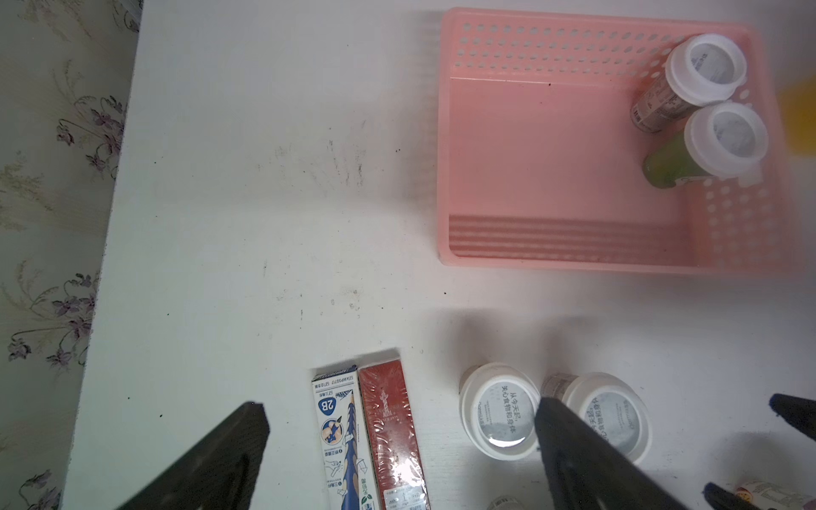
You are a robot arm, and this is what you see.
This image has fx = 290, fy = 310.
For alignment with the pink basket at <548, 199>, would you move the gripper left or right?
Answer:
Looks like right.
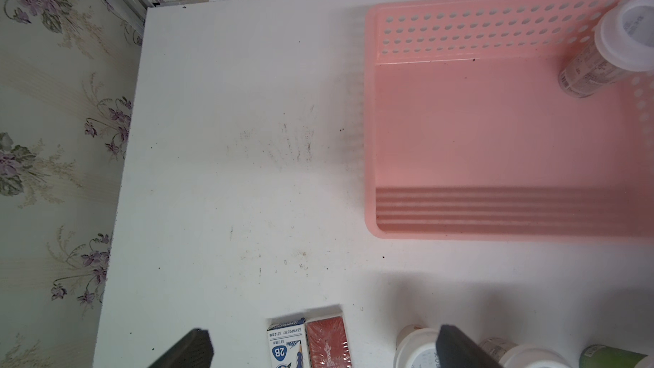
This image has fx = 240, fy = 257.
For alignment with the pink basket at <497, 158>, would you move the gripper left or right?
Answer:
Looks like right.
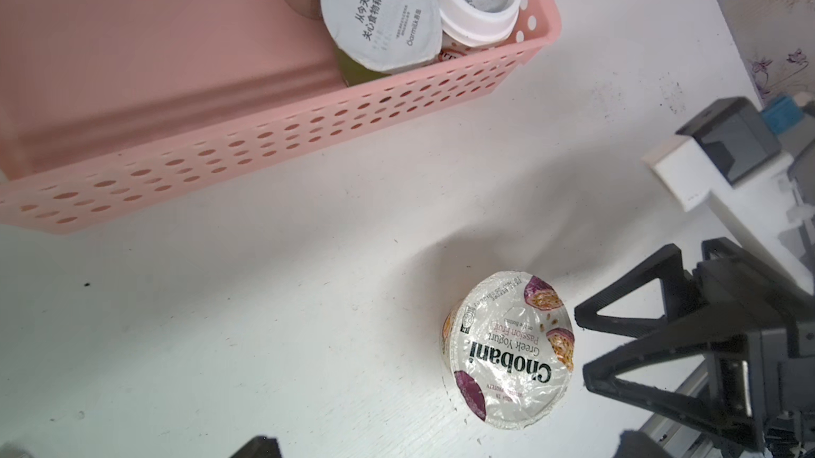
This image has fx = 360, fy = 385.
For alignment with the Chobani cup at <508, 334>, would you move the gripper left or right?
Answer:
Looks like right.
